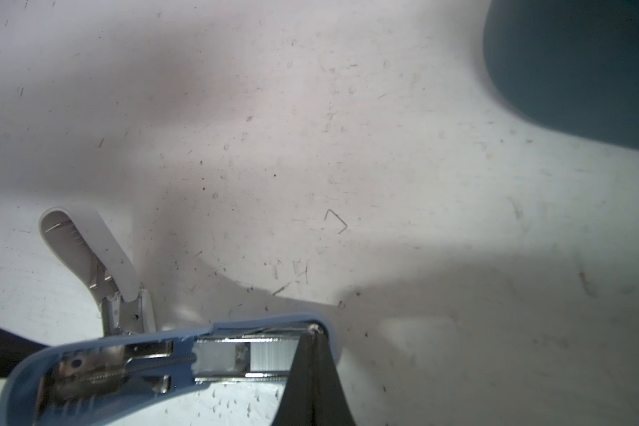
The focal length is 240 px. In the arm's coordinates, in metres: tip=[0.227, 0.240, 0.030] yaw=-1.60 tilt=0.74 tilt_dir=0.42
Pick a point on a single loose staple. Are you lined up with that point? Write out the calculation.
Single loose staple: at (339, 218)
Going straight down, the gripper lands at: (323, 334)
Error right in the image ≈ 0.008 m
Error up in the image ≈ 0.049 m
Image right, in the arm's axes = (cos(yaw), sin(yaw)) = (cos(-1.60), sin(-1.60)) = (-0.029, -1.000)
Image up, in the arm's axes = (-sin(yaw), cos(yaw)) = (1.000, -0.029)
Move = error right × image right + error up × image up = 0.008 × (-0.029, -1.000) + 0.049 × (1.000, -0.029) = (0.049, -0.009) m
New position = tip + move = (0.227, 0.240) + (0.049, -0.009) = (0.276, 0.231) m
Distance to move = √(0.049² + (-0.009)²) = 0.050 m
Lined up (within 0.02 m)? 0.050 ≥ 0.02, so no
